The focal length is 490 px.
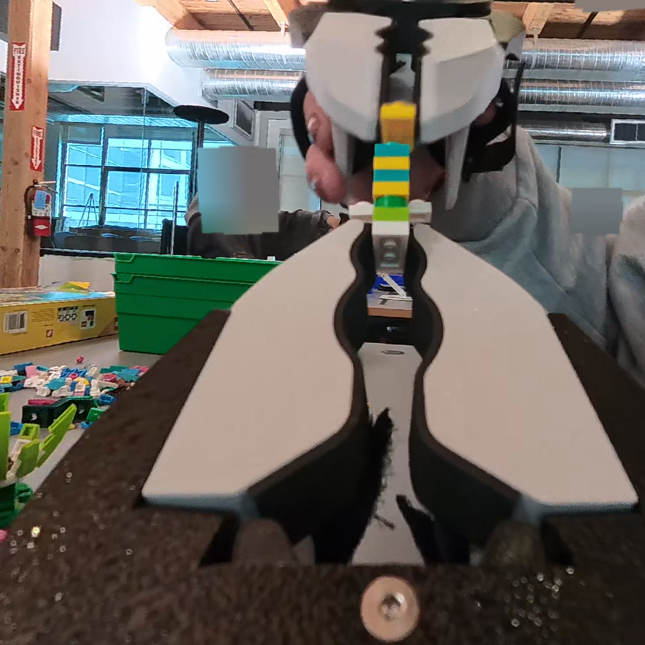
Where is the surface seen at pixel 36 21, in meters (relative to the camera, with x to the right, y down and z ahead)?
(-1.918, -2.083, 3.441)

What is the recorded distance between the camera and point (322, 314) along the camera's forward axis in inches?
3.74

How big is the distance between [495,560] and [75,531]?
0.050 metres

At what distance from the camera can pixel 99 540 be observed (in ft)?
0.217

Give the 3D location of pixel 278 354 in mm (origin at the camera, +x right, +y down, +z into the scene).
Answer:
(-7, 5, 88)

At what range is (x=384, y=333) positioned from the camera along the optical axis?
5.754 feet

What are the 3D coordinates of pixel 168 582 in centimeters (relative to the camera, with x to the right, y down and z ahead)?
(-1.6, 2.8, 6.1)

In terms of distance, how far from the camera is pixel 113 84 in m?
4.847

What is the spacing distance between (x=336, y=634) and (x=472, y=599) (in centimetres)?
1.4

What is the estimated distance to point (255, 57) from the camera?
4.779 m

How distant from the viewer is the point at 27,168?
3.543 meters

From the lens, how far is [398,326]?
1.681 metres

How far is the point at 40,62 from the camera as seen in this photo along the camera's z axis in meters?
3.525

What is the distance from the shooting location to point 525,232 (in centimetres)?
29.5
